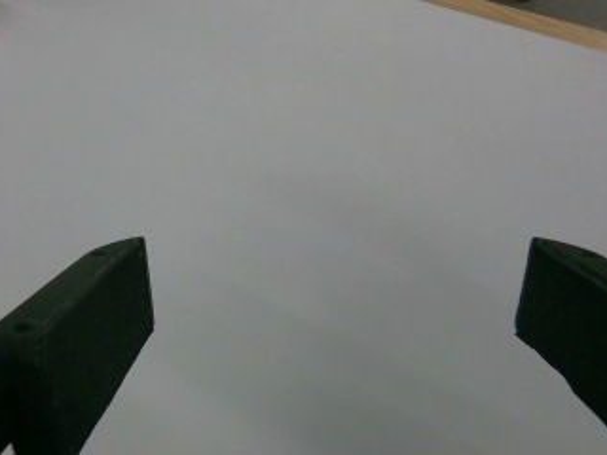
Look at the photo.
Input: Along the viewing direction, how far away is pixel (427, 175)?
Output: 22.2 centimetres
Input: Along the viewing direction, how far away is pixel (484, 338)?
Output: 16.6 centimetres
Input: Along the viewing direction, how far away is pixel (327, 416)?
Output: 14.4 centimetres
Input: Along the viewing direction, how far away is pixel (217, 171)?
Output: 21.3 centimetres
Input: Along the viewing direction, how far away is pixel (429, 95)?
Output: 26.8 centimetres
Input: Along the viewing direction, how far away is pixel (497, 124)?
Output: 25.5 centimetres
